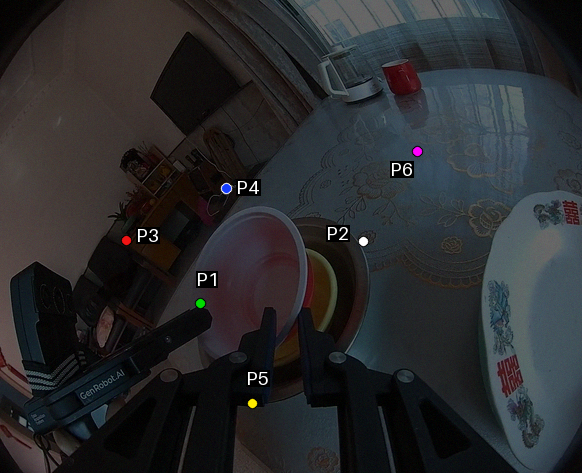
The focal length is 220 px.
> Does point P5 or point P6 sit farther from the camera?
Out of point P5 and point P6, the one further from the camera is point P6.
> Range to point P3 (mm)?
The camera sees point P3 at a depth of 2338 mm.
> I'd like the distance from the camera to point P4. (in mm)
From the viewpoint of this photo, point P4 is 2007 mm away.
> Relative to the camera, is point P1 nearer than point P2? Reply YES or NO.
YES
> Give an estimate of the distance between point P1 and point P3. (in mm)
The direct distance between point P1 and point P3 works out to 2935 mm.
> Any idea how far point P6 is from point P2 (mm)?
The distance separating point P6 and point P2 is roughly 178 mm.
